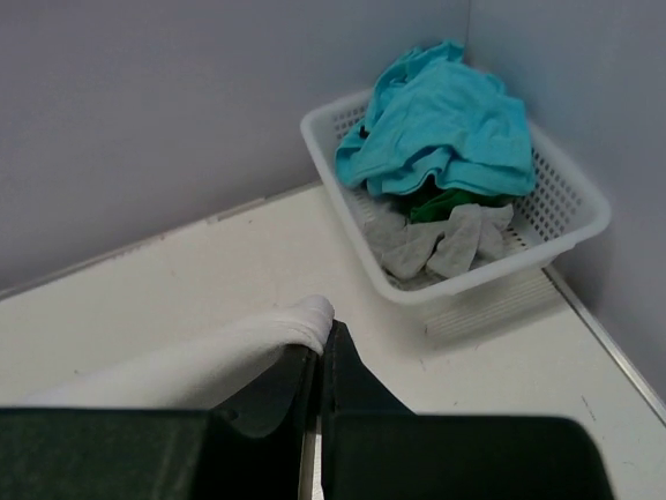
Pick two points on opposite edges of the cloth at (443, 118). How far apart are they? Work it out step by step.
Real span ≈ 20.5 cm
Edges: (364, 118), (524, 118)
Span in pixels = 524 − 364 = 160 px
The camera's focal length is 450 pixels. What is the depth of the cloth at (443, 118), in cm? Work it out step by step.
Distance from the camera = focal length × real span ÷ span in pixels = 450 × 20.5 ÷ 160 = 57.7 cm
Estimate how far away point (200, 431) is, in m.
0.034
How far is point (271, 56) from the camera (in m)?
0.559
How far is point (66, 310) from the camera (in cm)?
62.9
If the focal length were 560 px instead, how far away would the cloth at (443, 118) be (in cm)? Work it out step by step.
Distance from the camera = focal length × real span ÷ span in pixels = 560 × 20.5 ÷ 160 = 71.8 cm
